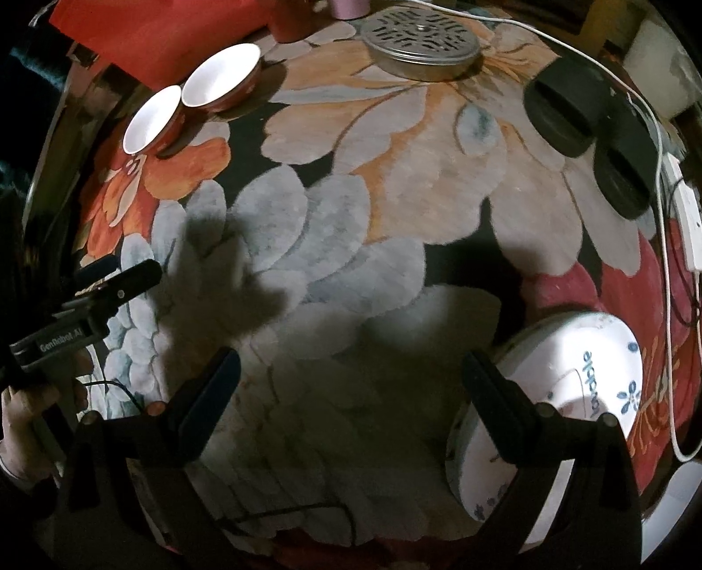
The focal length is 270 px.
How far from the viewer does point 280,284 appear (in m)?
0.228

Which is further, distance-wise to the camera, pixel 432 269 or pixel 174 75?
pixel 174 75

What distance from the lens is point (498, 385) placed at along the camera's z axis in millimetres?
80

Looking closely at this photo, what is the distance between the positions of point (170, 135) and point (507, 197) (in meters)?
0.378

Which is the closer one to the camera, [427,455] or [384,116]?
[427,455]

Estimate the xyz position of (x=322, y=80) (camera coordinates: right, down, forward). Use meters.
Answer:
(-0.032, -0.235, 0.246)

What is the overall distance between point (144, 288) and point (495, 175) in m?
0.296

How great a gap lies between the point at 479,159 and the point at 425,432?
24.6 centimetres

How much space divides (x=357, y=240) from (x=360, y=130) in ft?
0.369

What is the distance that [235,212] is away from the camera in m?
0.243

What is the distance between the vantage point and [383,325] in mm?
212

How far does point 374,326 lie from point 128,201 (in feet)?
1.224

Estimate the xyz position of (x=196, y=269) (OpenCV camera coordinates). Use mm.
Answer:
(-157, -16, 244)

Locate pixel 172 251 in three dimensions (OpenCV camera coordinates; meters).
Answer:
(-0.197, -0.036, 0.252)

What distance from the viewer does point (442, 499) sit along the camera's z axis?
0.183 m

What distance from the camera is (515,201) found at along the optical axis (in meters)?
0.204

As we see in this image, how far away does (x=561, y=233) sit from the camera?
0.194 m

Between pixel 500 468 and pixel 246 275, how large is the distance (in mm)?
275

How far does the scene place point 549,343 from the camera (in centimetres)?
14.4

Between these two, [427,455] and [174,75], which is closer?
[427,455]

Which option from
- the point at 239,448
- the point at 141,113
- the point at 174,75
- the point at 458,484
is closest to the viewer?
the point at 458,484

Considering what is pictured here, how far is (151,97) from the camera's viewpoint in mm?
303

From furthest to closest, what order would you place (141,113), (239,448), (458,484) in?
(141,113) > (239,448) > (458,484)
